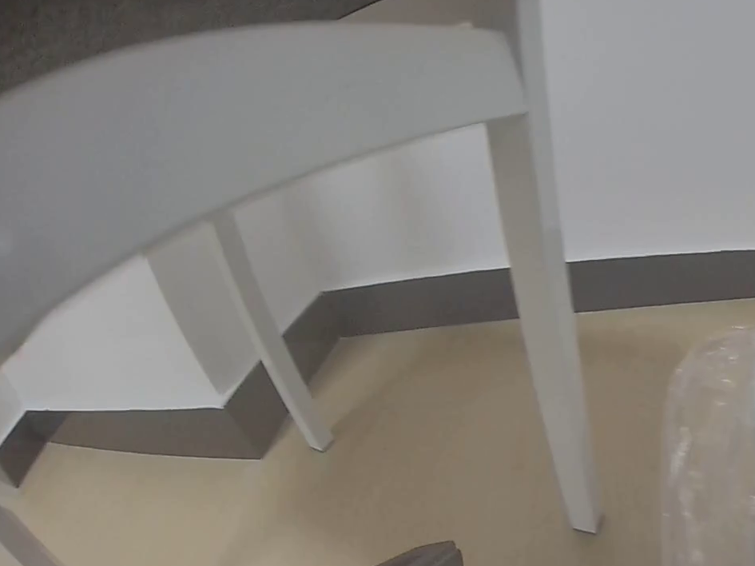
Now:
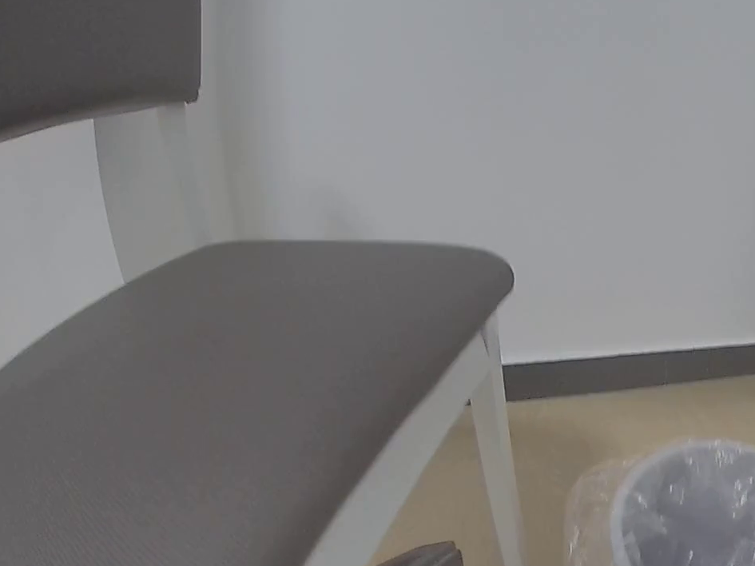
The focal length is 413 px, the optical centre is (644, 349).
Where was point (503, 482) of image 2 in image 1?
[559, 357]
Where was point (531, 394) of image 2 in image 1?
[607, 303]
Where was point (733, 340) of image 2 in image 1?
out of view
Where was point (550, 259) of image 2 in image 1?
[633, 121]
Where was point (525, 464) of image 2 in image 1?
[603, 379]
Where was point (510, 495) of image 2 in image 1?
[572, 384]
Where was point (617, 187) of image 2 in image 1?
[715, 30]
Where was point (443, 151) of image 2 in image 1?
out of view
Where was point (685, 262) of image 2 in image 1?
out of view
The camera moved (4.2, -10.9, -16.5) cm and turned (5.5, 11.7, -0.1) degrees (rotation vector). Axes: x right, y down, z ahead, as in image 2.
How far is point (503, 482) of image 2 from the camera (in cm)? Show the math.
In image 1: (559, 357)
Lens distortion: too large to triangulate
Estimated depth ≈ 40.3 cm
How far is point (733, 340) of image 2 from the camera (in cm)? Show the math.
In image 1: out of view, so can't triangulate
Estimated depth ≈ 94.5 cm
